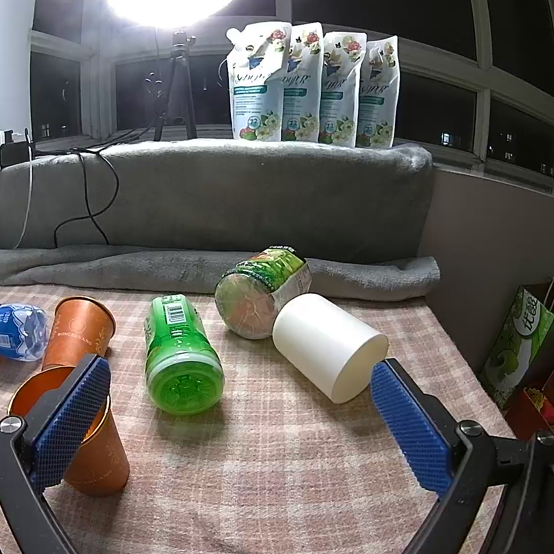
To bring the white cup to the green bottle, is the motion to the right or to the left in the image?
left
From what you can see, is the green bottle too wide to fit between fingers opened to 10 centimetres?
No.
Which 3D move takes the green bottle near (180, 350) to the green-labelled jar near (262, 291), stated as camera left/right, up/down and forward/back distances? [cm] No need to be exact. Use signs: + is left and down and forward.
(-7, -4, +7)
